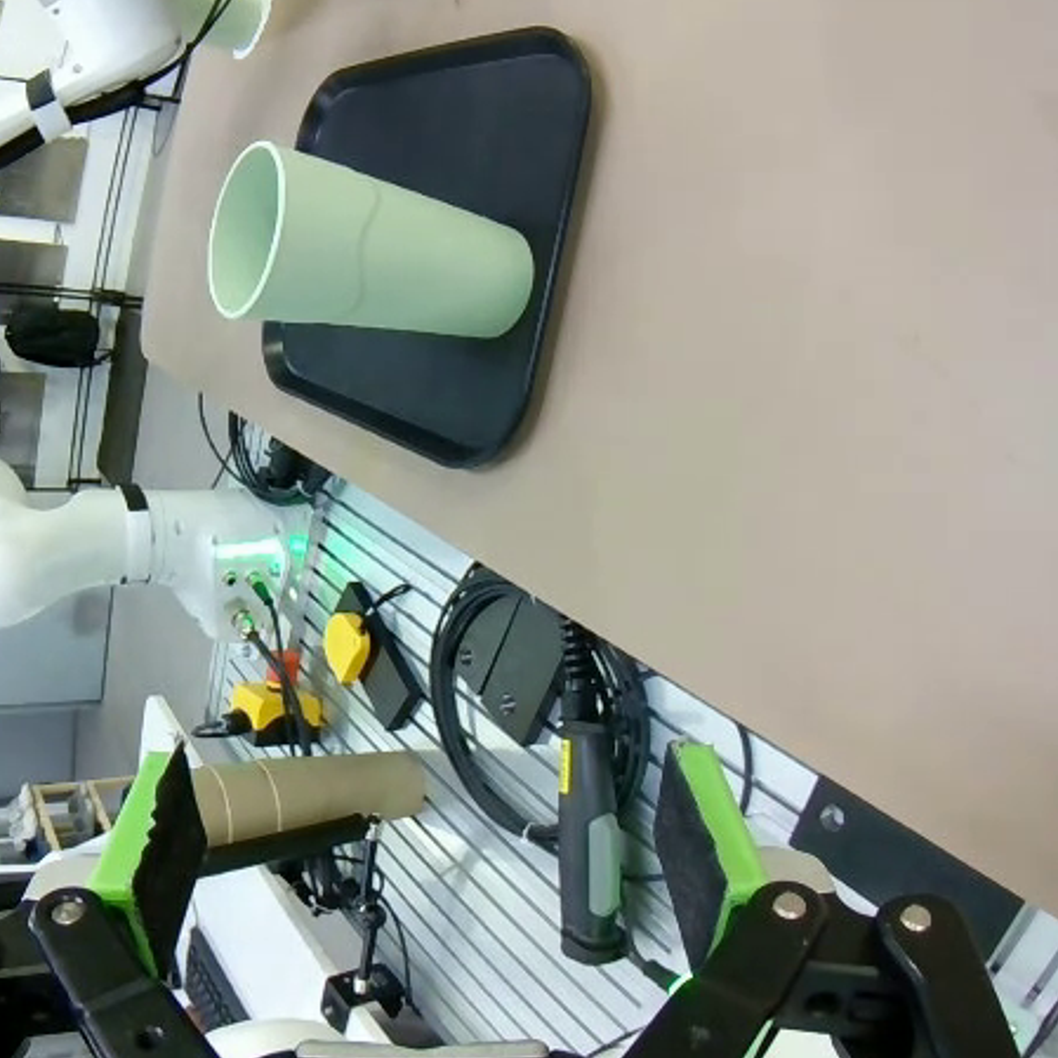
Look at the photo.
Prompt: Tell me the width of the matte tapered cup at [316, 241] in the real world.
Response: Approximately 2.9in

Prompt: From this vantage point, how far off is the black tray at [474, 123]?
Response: Approximately 19.5in

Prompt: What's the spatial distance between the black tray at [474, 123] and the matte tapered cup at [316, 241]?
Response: Approximately 7.9in

